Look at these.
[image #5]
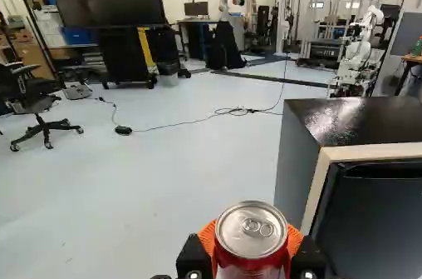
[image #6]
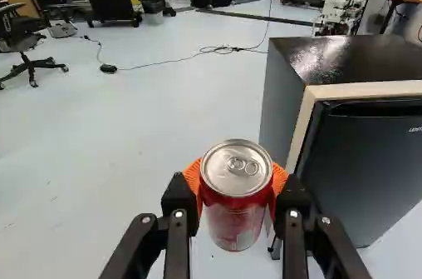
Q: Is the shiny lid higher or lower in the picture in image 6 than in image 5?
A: higher
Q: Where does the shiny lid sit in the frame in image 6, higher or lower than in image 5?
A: higher
